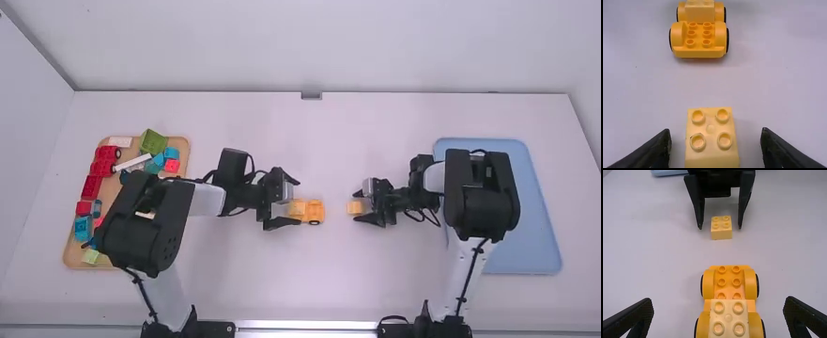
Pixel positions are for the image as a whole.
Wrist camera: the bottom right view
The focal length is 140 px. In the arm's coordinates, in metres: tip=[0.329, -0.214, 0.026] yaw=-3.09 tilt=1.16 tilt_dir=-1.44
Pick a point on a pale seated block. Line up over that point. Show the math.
Pale seated block: pixel (728, 327)
Spot straight below the gripper: (722, 314)
Gap right in the picture ≈ 0.005 m
Gap up in the picture ≈ -0.009 m
Picture right, in the arm's axes = (cos(yaw), sin(yaw)) = (cos(-3.09), sin(-3.09)) = (-0.999, -0.052)
Picture up, in the arm's axes = (-sin(yaw), cos(yaw)) = (0.052, -0.999)
Move = gap right × picture right + gap up × picture up = 0.005 × (-0.999, -0.052) + (-0.009) × (0.052, -0.999) = (-0.005, 0.009) m
New position = tip + move = (0.329, -0.214) + (-0.005, 0.009) = (0.324, -0.205) m
Distance to move = √((-0.005)² + 0.009²) = 0.010 m
Lined up already (within 0.02 m)? 0.010 < 0.02, so yes
